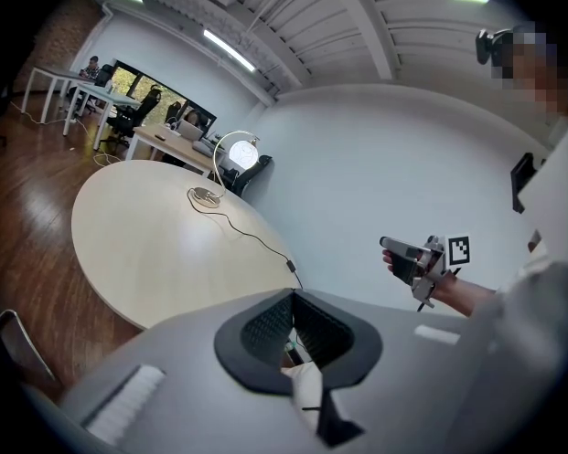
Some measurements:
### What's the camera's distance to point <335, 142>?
49.6 inches.

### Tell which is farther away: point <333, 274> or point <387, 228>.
Point <333, 274>.

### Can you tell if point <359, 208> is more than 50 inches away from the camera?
No.

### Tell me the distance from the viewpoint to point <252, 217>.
35.4 inches.

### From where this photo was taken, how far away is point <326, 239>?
41.9 inches.

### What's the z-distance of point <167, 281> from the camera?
9.9 inches.

